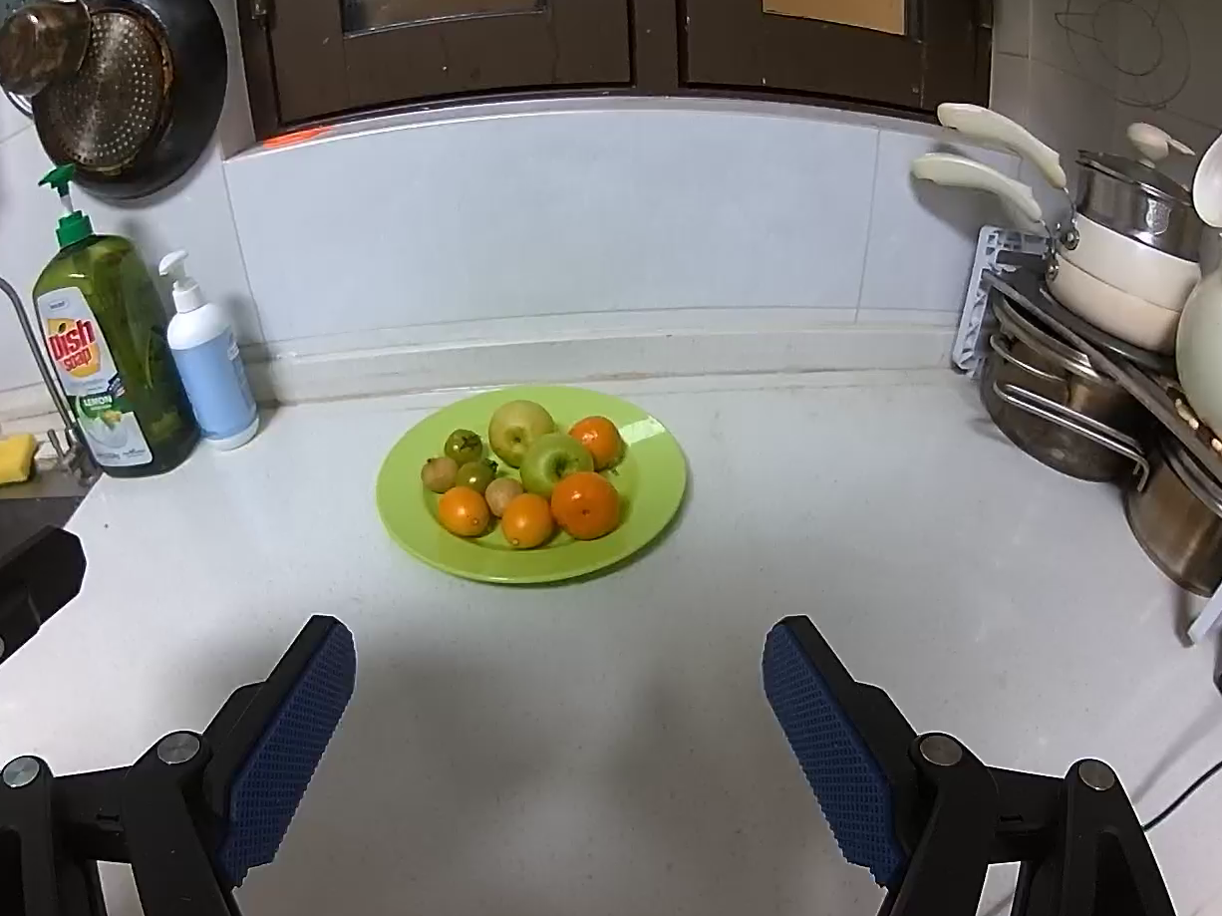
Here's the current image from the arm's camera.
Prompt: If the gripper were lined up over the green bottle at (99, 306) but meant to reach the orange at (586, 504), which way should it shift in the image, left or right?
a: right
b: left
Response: a

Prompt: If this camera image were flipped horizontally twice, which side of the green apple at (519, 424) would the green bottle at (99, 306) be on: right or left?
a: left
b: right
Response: a

